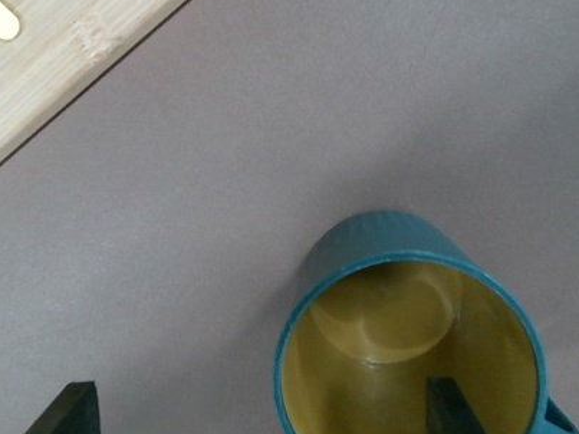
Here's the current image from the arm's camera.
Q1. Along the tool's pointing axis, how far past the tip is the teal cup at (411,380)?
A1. 7.7 centimetres

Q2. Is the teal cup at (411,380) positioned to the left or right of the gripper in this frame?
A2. right

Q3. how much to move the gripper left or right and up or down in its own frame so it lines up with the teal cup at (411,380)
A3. 6.1 centimetres to the right and 3.5 centimetres down

